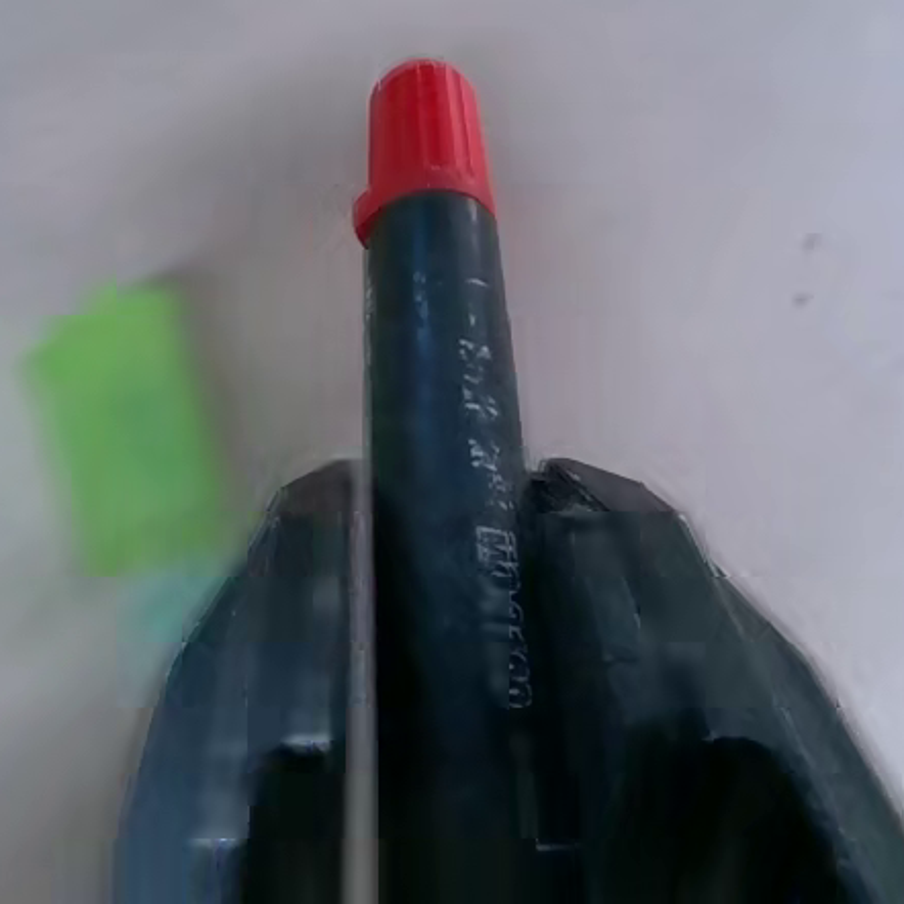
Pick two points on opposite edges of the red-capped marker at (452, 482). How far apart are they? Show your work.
Actual size ≈ 1.6 cm
Endpoints: (371, 485), (522, 480)
Apparent size = sqrt((522 - 371)^2 + (485 - 480)^2) = 151 px
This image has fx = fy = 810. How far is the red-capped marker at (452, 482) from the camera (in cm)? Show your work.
Depth = focal length * actual size / apparent size = 810 * 1.6 / 151 = 8.6 cm
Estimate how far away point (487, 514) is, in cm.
8.1
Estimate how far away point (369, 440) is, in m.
0.10
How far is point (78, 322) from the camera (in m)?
0.12
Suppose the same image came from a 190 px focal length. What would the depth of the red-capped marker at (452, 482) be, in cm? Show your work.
Depth = focal length * actual size / apparent size = 190 * 1.6 / 151 = 2.0 cm
